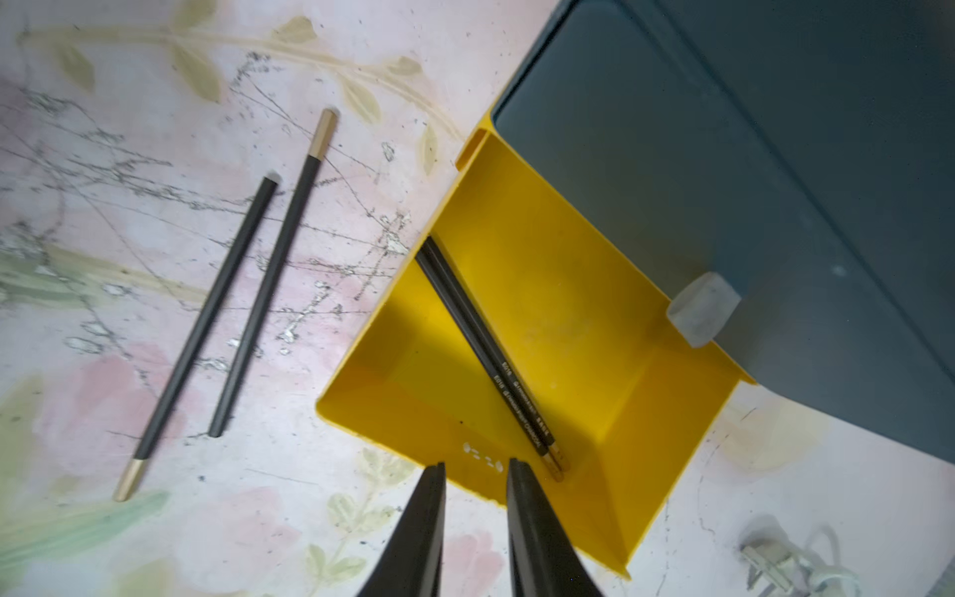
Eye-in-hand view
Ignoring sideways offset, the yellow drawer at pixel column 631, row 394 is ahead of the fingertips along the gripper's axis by 12.1 centimeters.
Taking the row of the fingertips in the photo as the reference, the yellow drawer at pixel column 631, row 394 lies above it.
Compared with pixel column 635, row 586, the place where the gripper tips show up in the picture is higher.
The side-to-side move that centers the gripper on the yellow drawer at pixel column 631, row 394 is 11.2 centimeters right.
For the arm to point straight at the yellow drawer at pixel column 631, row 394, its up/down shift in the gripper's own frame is 8.0 centimeters down.
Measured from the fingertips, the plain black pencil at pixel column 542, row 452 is 14.8 centimeters away.
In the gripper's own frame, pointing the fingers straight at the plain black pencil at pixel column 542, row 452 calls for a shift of 4.6 centimeters right and 10.4 centimeters down.
